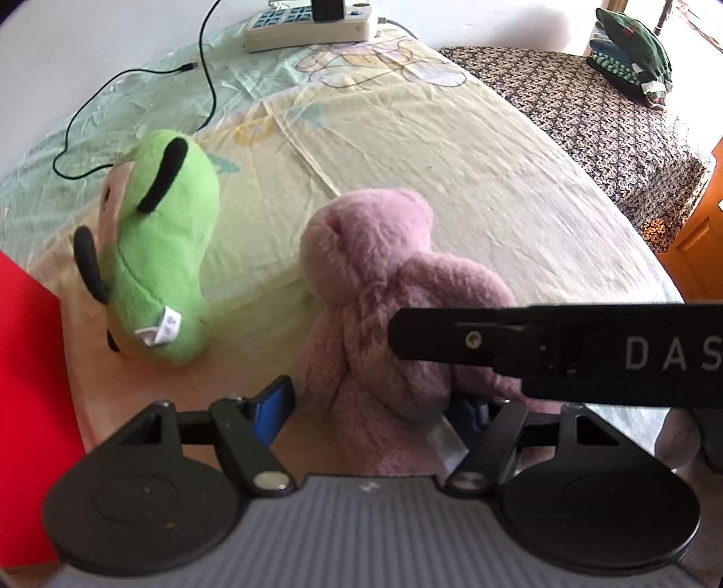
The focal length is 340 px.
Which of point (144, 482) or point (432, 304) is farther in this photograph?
point (432, 304)

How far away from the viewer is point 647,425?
0.14 meters

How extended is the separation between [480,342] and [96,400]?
218 millimetres

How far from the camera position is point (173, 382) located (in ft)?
0.52

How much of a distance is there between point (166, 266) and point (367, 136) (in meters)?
0.17

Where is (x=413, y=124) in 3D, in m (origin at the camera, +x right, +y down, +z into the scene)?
(0.033, -0.143, 0.243)

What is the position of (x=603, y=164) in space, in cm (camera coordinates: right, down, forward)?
(37.8, -22.5, 42.0)

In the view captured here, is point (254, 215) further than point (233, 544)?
Yes

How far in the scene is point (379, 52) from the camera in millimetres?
303

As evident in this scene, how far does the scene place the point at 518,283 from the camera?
0.18m

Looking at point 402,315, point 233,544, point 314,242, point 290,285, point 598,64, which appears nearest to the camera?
point 233,544

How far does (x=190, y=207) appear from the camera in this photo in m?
0.15

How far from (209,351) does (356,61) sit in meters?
0.32

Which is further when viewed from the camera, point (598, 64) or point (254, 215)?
point (598, 64)

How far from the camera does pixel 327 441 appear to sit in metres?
0.15

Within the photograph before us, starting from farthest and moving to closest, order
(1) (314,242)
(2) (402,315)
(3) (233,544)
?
(1) (314,242)
(2) (402,315)
(3) (233,544)

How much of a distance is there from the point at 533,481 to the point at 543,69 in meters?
0.82

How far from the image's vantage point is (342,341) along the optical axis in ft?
0.45

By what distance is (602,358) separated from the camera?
0.05 metres

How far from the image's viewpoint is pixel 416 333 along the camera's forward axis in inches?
4.37

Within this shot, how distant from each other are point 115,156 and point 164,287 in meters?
0.25

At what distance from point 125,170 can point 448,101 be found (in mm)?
260

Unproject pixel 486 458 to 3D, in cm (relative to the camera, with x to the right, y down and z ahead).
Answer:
(2.6, 3.6, 6.8)
